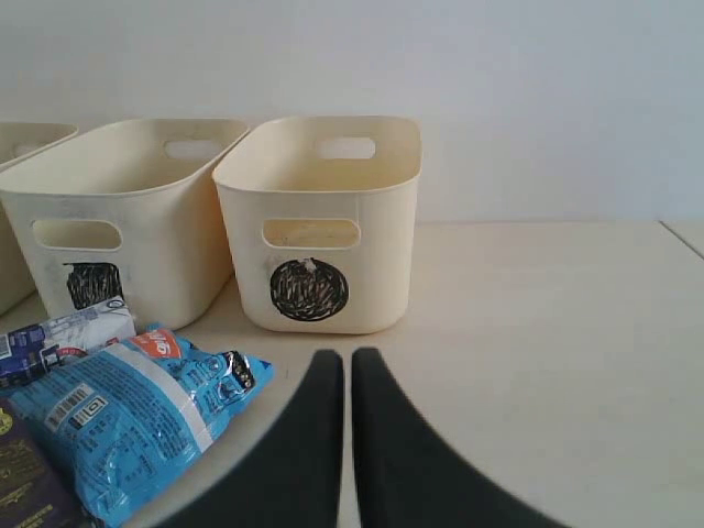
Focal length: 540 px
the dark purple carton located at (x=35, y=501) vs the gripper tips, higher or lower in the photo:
lower
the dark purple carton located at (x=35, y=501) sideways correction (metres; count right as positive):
-0.171
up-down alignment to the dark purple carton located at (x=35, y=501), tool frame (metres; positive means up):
-0.166
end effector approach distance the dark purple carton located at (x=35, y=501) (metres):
0.131
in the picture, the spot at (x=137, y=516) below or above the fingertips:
below
